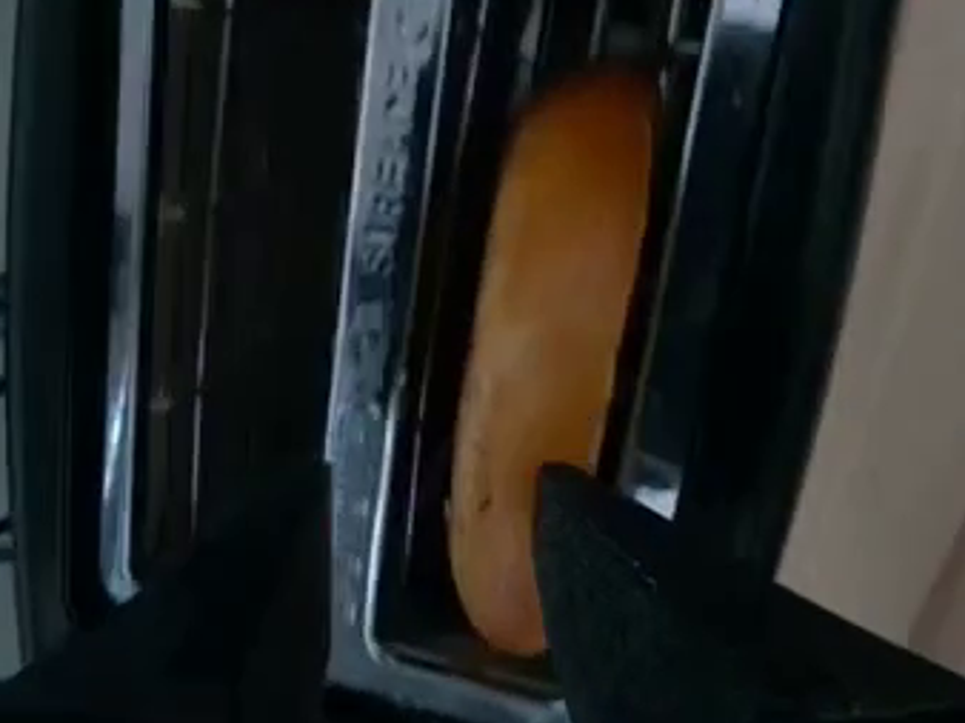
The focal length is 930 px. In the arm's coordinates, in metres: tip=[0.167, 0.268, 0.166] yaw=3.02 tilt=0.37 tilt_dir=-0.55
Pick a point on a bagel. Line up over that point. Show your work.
Bagel: at (546, 355)
Spot straight below the gripper: (453, 507)
Error right in the picture ≈ 0.010 m
Error up in the picture ≈ 0.018 m
Picture right, in the arm's axes = (cos(yaw), sin(yaw)) = (cos(3.02), sin(3.02)) = (-0.993, 0.121)
Picture up, in the arm's axes = (-sin(yaw), cos(yaw)) = (-0.121, -0.993)
Move = error right × picture right + error up × picture up = 0.010 × (-0.993, 0.121) + 0.018 × (-0.121, -0.993) = (-0.012, -0.017) m
New position = tip + move = (0.167, 0.268) + (-0.012, -0.017) = (0.155, 0.251) m
Distance to move = √((-0.012)² + (-0.017)²) = 0.021 m
Lined up already (within 0.02 m)? 0.021 ≥ 0.02, so no
